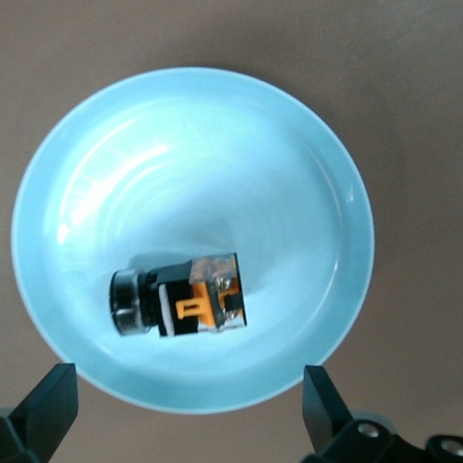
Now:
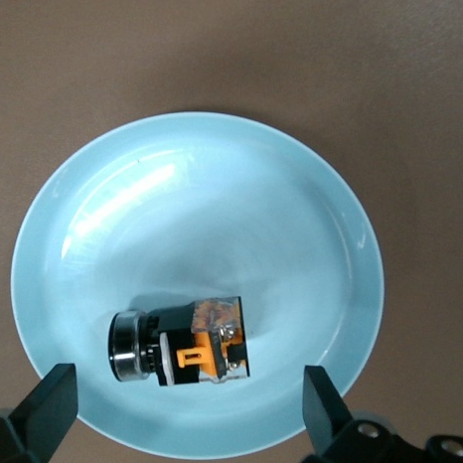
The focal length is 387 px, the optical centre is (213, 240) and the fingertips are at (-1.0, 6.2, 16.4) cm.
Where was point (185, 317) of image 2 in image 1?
[183, 271]
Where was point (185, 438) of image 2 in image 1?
[186, 392]
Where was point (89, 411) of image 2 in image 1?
[94, 369]
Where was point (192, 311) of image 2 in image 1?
[189, 267]
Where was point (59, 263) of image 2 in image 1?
[59, 226]
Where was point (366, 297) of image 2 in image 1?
[357, 250]
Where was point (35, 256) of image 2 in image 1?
[35, 219]
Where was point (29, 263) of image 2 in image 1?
[29, 226]
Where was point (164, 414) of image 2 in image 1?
[166, 369]
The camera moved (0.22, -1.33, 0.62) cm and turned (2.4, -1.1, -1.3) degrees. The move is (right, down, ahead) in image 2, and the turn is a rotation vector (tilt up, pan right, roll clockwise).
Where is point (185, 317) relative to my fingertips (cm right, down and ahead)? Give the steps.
Match in image 1: (183, 271)
Lens distortion: small
With the camera's turn undone = (183, 271) rotated by (-2.4, 1.1, 1.3) degrees = (189, 287)
Shift in y = 287 - 317 = -30 px
Pixels from centre = 287 - 240 = 47 px
Depth = (focal length × move down - pixels from centre × move ahead) / shift = (387 × (-1.33) - 47 × 0.62) / (-30) = (-514.71 - 29.14) / (-30) = -543.85 / (-30) = 18.1 cm
Right of the camera = (x - centre x) × depth / focal length = (185 - 213) × 18.1 / 387 = -1.3 cm
Down from the camera = (y - centre y) × depth / focal length = (317 - 240) × 18.1 / 387 = 3.6 cm
Offset = (right, down, depth) - fingertips = (-1.3, 3.6, 18.1) - (-1.0, 6.2, 16.4) = (-0.3, -2.6, 1.7) cm
Between the fingers? no
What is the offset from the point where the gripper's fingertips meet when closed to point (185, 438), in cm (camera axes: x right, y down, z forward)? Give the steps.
Match in image 1: (186, 392)
Lens distortion: small
With the camera's turn undone = (186, 392) rotated by (-2.4, 1.1, 1.3) degrees = (189, 410)
Shift in y = 410 - 438 = -28 px
Pixels from centre = 410 - 240 = 170 px
Depth = (focal length × move down - pixels from centre × move ahead) / shift = (387 × (-1.33) - 170 × 0.62) / (-28) = (-514.71 - 105.4) / (-28) = -620.11 / (-28) = 22.1 cm
Right of the camera = (x - centre x) × depth / focal length = (185 - 213) × 22.1 / 387 = -1.6 cm
Down from the camera = (y - centre y) × depth / focal length = (438 - 240) × 22.1 / 387 = 11.3 cm
Offset = (right, down, depth) - fingertips = (-1.6, 11.3, 22.1) - (-1.0, 6.2, 16.4) = (-0.6, 5.1, 5.7) cm
Between the fingers? no
